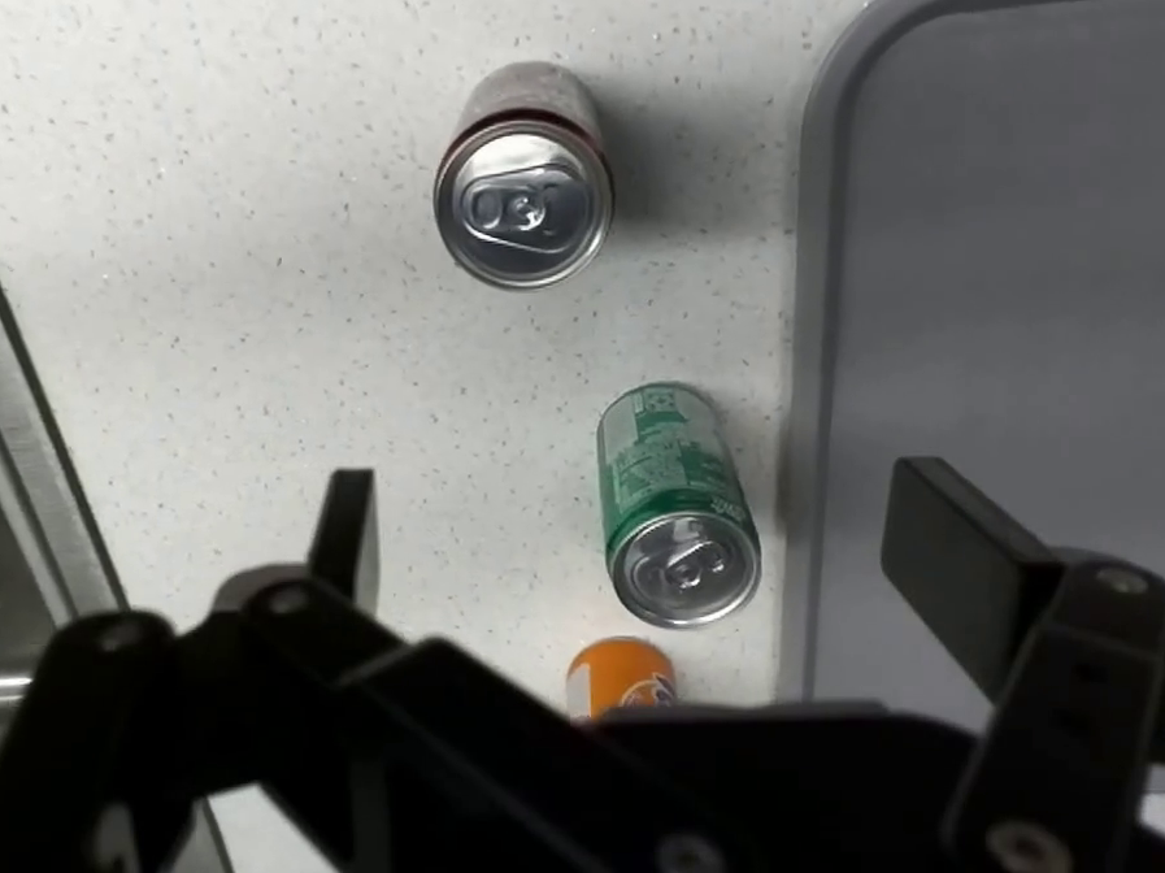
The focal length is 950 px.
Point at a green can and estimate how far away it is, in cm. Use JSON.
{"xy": [679, 530], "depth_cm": 34.1}
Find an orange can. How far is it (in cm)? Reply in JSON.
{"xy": [621, 676], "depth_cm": 47.1}
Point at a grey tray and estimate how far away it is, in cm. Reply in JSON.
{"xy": [1037, 199], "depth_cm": 37.3}
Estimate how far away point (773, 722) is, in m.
0.09
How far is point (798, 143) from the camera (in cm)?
37.5
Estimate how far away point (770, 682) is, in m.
0.50
